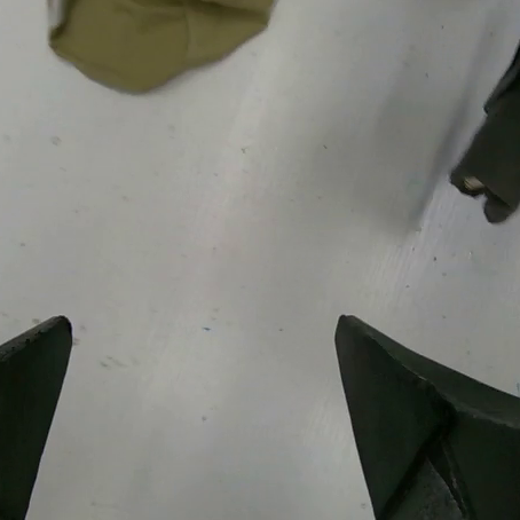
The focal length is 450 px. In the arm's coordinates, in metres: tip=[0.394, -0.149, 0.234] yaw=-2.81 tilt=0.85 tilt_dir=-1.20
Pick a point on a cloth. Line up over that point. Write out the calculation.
Cloth: at (132, 28)
Where the gripper would land: (227, 279)
Gap right in the picture ≈ -0.085 m
Gap up in the picture ≈ 0.221 m
Picture right, in the arm's axes = (cos(yaw), sin(yaw)) = (cos(-2.81), sin(-2.81)) = (-0.946, -0.326)
Picture up, in the arm's axes = (-sin(yaw), cos(yaw)) = (0.326, -0.946)
Move = gap right × picture right + gap up × picture up = -0.085 × (-0.946, -0.326) + 0.221 × (0.326, -0.946) = (0.152, -0.181) m
New position = tip + move = (0.394, -0.149) + (0.152, -0.181) = (0.546, -0.330) m
Length of the move = √(0.152² + (-0.181)²) = 0.236 m
Lined up to begin with (within 0.02 m)? 0.236 ≥ 0.02, so no
